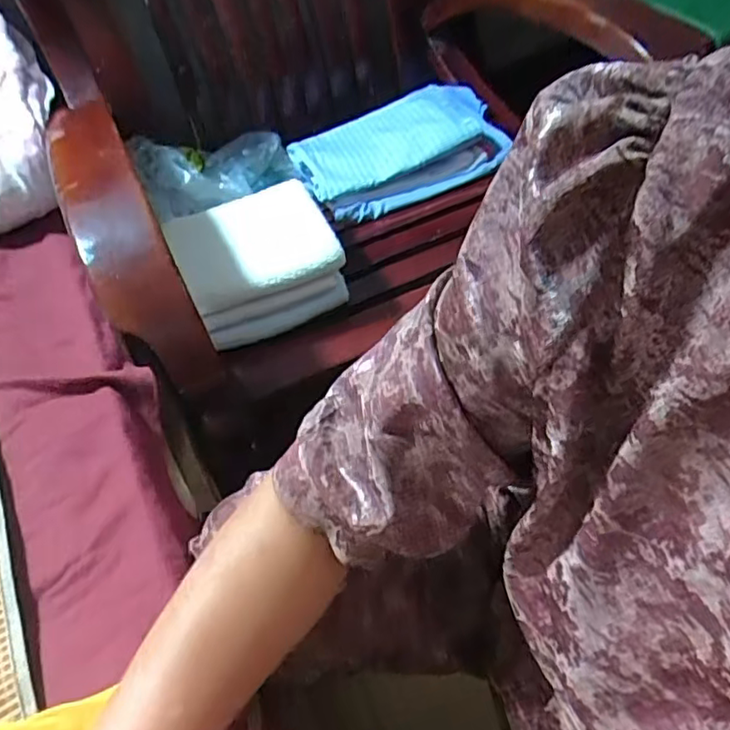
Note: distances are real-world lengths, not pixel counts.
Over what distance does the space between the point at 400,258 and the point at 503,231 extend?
1.784ft

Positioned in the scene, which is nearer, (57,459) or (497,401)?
(497,401)

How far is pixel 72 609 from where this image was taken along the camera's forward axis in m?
0.447

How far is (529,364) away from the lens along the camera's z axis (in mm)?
260

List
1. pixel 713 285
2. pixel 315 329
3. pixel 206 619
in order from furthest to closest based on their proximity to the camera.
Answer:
pixel 315 329 > pixel 206 619 > pixel 713 285

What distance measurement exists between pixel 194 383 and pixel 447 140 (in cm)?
52.2

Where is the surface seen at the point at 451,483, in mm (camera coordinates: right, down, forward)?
(45, 61, 322)

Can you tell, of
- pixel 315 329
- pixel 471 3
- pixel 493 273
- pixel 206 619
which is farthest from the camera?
pixel 471 3

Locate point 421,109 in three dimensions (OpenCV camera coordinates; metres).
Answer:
(0.087, -0.392, 0.955)

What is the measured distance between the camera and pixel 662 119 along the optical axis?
0.217m

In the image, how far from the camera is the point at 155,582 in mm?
464

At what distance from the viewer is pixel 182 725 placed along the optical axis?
12.86 inches

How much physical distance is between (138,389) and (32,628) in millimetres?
220

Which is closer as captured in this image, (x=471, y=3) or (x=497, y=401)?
(x=497, y=401)

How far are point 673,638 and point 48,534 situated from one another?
43.8 cm

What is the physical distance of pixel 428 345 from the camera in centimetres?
29.8

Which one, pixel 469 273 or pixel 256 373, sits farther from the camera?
pixel 256 373

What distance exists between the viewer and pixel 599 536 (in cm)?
27.5

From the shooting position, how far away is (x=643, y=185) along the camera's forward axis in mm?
217

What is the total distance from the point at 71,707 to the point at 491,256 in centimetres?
37.1

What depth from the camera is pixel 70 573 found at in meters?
0.467

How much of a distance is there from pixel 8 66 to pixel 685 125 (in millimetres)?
828

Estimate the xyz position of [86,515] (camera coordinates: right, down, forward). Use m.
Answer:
(-0.224, 0.120, 0.499)
